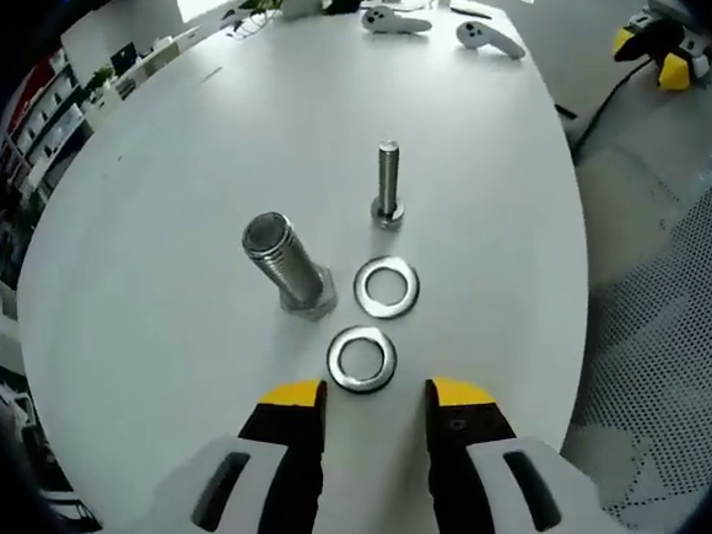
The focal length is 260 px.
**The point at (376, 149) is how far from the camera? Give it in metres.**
I'd say 0.190 metres.

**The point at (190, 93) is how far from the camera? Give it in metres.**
I'd say 0.308 metres.

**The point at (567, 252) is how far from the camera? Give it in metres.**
I'd say 0.143 metres.

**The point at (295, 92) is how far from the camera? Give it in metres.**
I'd say 0.245 metres.

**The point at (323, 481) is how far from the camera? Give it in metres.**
I'd say 0.103 metres.

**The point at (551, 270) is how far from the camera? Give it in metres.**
I'd say 0.139 metres.

